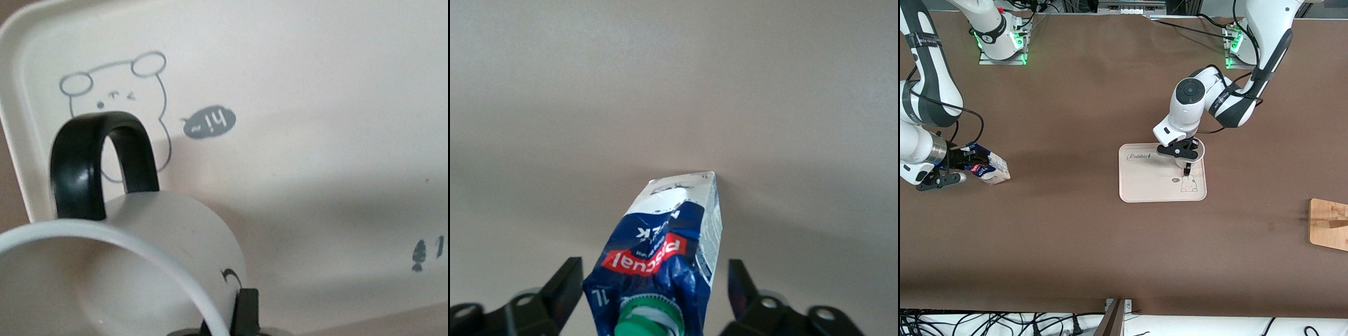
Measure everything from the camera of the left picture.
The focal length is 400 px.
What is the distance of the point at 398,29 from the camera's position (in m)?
0.20

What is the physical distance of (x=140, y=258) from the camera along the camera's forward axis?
0.21 m

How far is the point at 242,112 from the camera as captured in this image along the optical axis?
0.21m

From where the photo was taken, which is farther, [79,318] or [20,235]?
[79,318]

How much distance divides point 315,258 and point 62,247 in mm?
125

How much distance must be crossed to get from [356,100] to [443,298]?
0.378ft

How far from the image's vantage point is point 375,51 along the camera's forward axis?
199 millimetres

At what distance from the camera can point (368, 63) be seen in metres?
0.20

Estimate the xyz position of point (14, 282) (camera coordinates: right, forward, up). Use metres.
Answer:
(-0.083, 0.167, -0.046)

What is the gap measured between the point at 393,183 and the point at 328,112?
5.1 centimetres

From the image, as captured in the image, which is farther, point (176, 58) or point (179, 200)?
point (176, 58)

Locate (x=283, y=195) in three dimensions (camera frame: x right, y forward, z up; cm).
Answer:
(3.2, 21.2, -1.5)

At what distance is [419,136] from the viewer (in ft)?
0.65

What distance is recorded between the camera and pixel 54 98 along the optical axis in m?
0.23

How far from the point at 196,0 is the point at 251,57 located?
0.136 ft

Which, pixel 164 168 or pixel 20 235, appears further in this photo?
pixel 164 168

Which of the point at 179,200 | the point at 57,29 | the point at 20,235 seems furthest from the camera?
the point at 57,29

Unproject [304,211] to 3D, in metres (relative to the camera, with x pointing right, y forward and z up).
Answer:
(0.043, 0.211, -0.023)

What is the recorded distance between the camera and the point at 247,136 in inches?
8.35

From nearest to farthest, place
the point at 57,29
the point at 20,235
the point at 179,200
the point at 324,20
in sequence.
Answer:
1. the point at 20,235
2. the point at 179,200
3. the point at 324,20
4. the point at 57,29

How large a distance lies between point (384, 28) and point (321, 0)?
0.04m

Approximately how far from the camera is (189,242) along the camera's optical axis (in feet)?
0.47

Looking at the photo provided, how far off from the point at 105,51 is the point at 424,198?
0.610 feet
